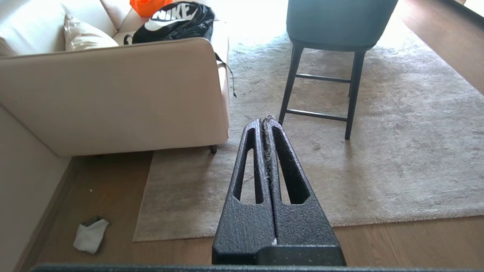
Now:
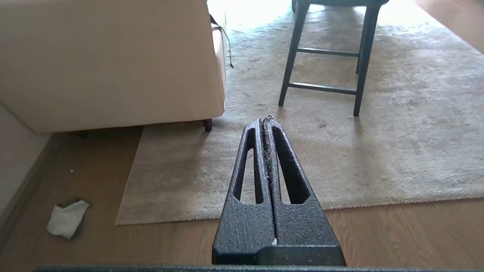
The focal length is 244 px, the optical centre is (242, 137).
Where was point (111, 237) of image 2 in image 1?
[129, 252]
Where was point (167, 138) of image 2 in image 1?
[176, 160]
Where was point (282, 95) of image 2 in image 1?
[280, 119]
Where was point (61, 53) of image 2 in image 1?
[88, 95]
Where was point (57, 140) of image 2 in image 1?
[76, 163]
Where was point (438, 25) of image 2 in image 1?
[426, 48]
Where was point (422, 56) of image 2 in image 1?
[410, 79]
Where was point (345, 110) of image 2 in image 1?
[337, 133]
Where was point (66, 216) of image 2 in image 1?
[90, 234]
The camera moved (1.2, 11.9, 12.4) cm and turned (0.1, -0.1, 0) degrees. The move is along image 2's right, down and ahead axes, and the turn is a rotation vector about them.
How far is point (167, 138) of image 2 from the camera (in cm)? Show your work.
In image 1: (176, 160)
Lens distortion: small
Corrected for the turn = (176, 160) rotated by (-0.1, 0.1, 0) degrees = (176, 160)
Shift in y = 160 - 138 = 22 px
Pixels from centre = 160 - 137 = 23 px
Depth = (focal length · move down - pixels from centre · move ahead) / shift = (244 · 11.9 - 23 · 12.4) / 22 = (2903.6 - 285.2) / 22 = 2618.4 / 22 = 119.0 cm
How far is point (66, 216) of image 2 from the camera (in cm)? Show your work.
In image 1: (90, 234)
Lens distortion: small
Corrected for the turn = (90, 234) rotated by (-0.1, 0.1, 0) degrees = (90, 234)
Shift in x = 90 - 66 = 24 px
Pixels from centre = 90 - 242 = -152 px
Depth = (focal length · move right - pixels from centre · move ahead) / shift = (244 · 1.2 - (-152) · 12.4) / 24 = (292.8 - (-1884.8)) / 24 = 2177.6 / 24 = 90.7 cm
